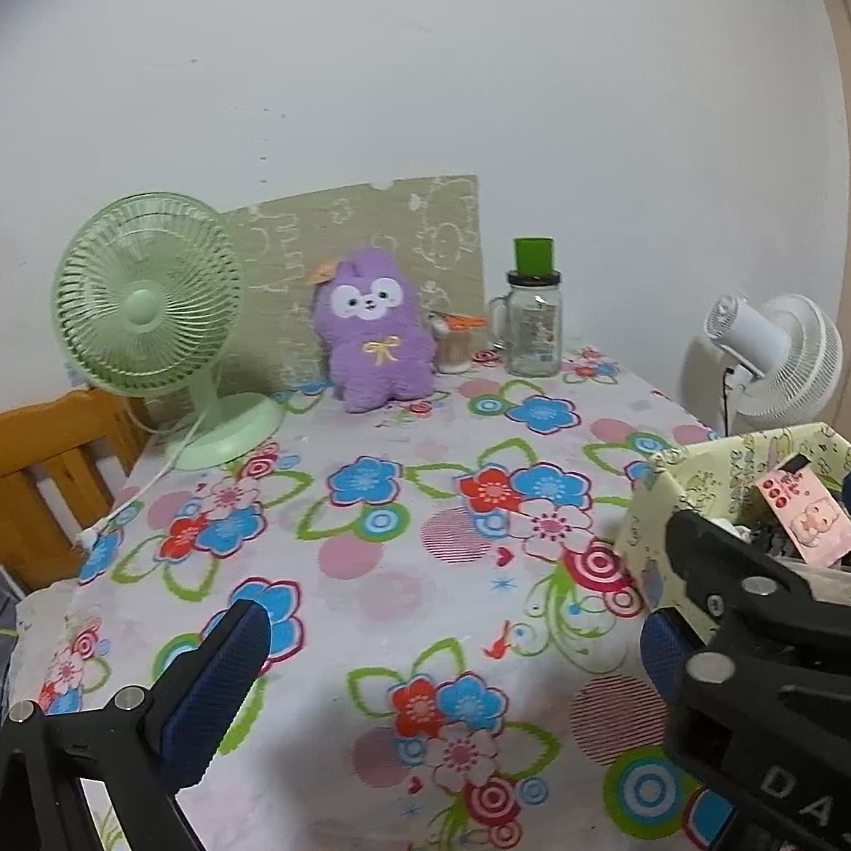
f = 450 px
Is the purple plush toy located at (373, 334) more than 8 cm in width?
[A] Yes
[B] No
A
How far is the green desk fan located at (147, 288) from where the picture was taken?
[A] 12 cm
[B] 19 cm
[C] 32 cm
C
